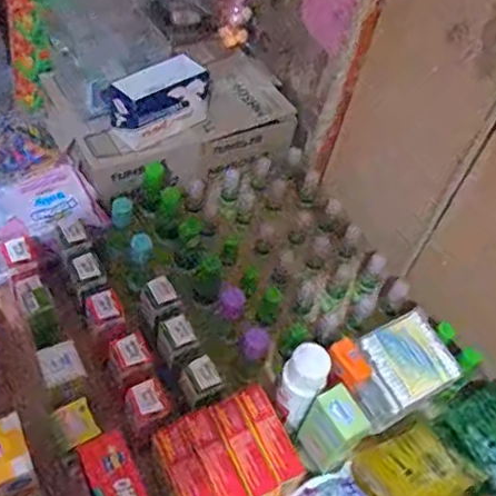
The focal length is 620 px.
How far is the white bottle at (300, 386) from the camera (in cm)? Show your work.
Opposite edges: (324, 347), (281, 410)
Physical size ≈ 7.1 cm
Size in the image = √((324 − 281)² + (410 − 347)²) = 76 px
Distance from the camera = focal length × physical size ÷ size in the image = 620 × 7.1 ÷ 76 = 57.9 cm
